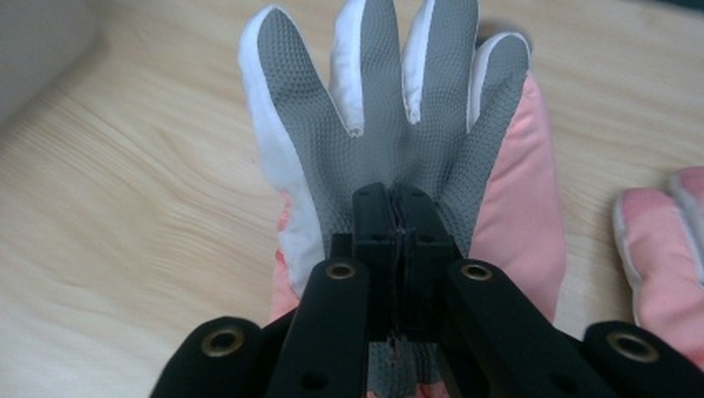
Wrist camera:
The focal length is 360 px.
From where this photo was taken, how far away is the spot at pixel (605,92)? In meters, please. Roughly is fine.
around 0.23 m
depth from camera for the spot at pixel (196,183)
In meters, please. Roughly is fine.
around 0.22 m
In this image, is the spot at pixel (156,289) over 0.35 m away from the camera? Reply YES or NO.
NO
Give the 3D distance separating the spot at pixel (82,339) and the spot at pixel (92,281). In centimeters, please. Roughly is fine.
around 3 cm
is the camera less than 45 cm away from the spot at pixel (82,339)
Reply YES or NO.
YES
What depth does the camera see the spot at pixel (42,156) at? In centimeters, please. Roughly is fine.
around 24 cm
